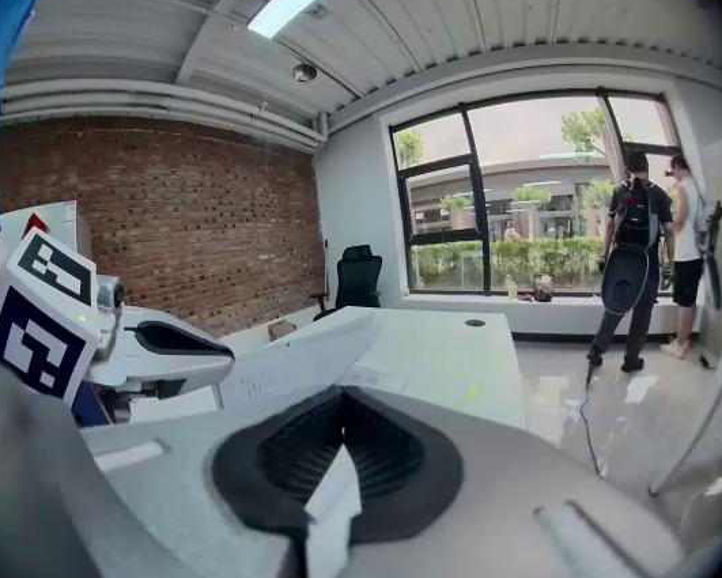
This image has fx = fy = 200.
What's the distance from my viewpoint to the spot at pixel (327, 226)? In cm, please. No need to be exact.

Approximately 282 centimetres.

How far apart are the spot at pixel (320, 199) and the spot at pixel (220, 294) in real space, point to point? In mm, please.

roughly 1878 millimetres

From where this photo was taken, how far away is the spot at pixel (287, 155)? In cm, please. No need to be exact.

Around 230 centimetres.

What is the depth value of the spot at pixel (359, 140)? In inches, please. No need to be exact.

It's roughly 90 inches from the lens.

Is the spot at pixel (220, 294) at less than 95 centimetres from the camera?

No.

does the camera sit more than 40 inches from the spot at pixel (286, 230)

Yes.

